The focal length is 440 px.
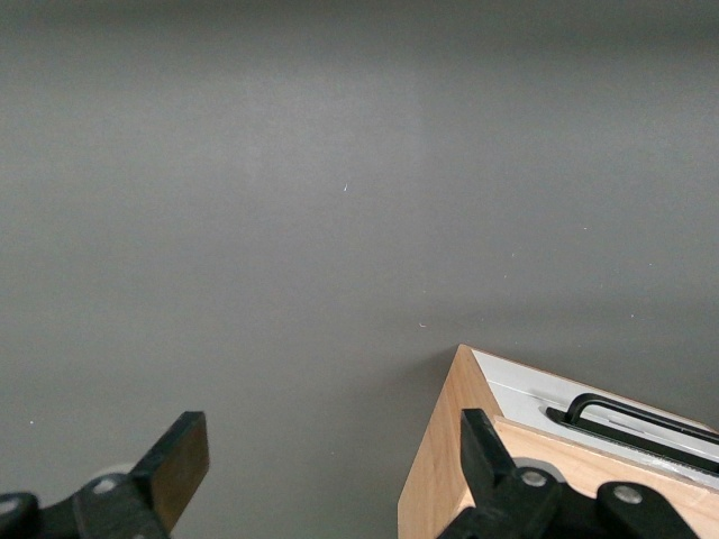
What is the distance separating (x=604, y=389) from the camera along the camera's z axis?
574mm

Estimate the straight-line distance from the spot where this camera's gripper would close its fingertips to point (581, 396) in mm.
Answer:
349

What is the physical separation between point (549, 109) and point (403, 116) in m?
0.18

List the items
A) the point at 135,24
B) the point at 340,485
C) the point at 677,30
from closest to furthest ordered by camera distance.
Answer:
1. the point at 677,30
2. the point at 135,24
3. the point at 340,485

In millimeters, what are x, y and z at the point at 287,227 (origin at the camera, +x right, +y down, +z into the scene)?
(-99, -61, 569)

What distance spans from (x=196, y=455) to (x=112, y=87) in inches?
22.66

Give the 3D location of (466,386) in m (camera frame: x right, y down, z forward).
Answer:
(0.116, 0.126, 0.485)

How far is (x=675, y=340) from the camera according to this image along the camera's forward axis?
1.834 ft

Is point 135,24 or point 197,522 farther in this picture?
point 197,522

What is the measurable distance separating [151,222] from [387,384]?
38.5cm

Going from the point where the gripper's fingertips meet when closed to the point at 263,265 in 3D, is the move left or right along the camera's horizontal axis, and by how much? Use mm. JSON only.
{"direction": "left", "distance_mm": 122}

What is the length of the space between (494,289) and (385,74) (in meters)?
0.30

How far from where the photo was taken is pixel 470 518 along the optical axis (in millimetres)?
86

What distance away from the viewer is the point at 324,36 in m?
0.53

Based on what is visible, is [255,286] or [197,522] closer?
[255,286]

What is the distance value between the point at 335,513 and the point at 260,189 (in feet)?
1.55

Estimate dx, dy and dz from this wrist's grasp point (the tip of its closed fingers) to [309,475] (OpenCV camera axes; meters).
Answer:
(-0.067, 0.227, 0.459)

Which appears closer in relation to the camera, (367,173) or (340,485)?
(367,173)

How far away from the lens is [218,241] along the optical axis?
578 millimetres

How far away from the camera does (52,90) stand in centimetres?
56.1

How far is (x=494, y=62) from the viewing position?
52.1 centimetres

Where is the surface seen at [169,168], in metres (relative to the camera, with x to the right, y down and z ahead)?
(-0.254, -0.138, 0.567)

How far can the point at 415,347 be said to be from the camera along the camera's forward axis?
58.3 centimetres

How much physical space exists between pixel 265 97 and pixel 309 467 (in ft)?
1.67

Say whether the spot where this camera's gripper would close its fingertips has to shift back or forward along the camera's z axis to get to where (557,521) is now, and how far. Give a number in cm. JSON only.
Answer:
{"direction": "back", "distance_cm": 6.7}

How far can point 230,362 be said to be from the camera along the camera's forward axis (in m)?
0.60

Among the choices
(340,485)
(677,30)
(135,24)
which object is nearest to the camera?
(677,30)
